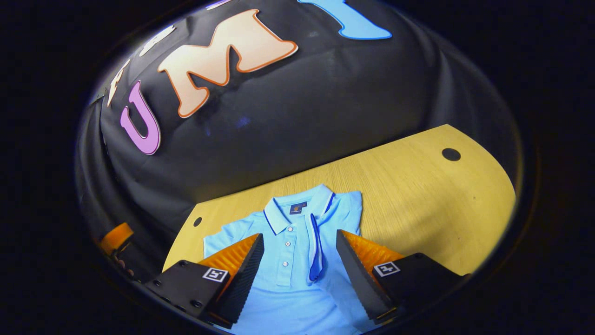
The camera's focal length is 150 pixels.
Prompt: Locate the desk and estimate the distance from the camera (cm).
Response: 418,200, 19.0 cm

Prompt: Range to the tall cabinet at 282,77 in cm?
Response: not in this picture

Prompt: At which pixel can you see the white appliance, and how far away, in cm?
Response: no white appliance in this image

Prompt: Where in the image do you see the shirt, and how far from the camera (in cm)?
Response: 298,260, 20.3 cm

